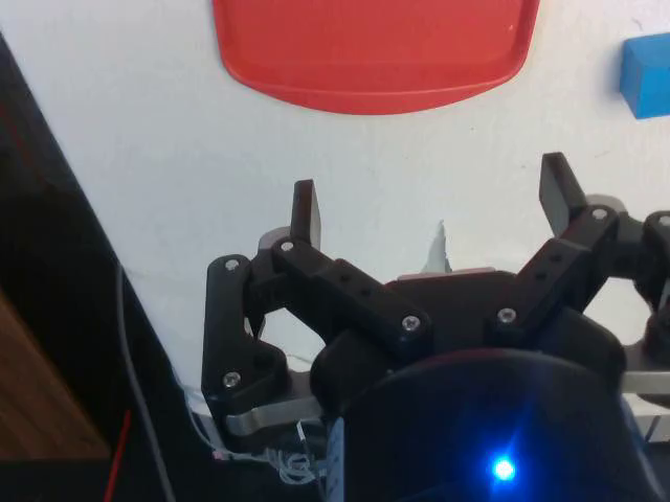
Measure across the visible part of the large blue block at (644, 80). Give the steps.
True size ≈ 6.7 cm
Edge pixels: (644, 37), (644, 118)
Apparent size = 118 - 37 = 81 px
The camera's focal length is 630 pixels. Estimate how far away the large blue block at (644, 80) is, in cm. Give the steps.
Depth = focal length * true size / apparent size = 630 * 6.7 / 81 = 52.1 cm
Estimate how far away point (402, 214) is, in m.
0.69
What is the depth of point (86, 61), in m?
0.56
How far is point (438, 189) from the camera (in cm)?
66.0
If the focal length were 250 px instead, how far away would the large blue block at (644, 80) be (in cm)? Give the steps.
Depth = focal length * true size / apparent size = 250 * 6.7 / 81 = 20.7 cm
